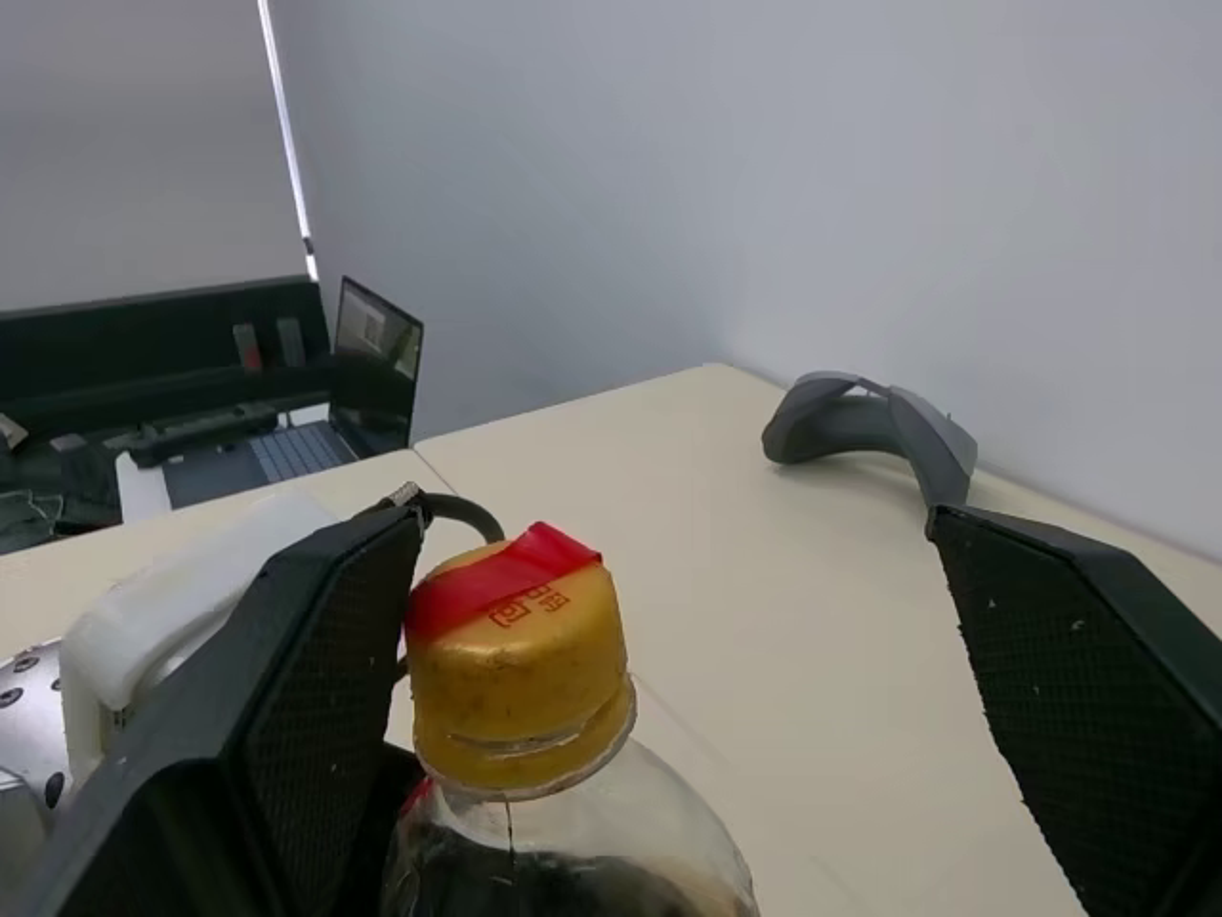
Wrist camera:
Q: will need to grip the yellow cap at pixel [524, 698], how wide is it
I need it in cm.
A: ~3 centimetres
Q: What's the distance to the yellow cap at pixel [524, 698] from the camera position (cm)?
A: ~9 centimetres
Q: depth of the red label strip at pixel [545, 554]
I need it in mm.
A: ~100 millimetres
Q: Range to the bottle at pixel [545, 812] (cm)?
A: ~9 centimetres
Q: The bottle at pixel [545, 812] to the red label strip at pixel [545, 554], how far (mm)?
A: ~32 millimetres
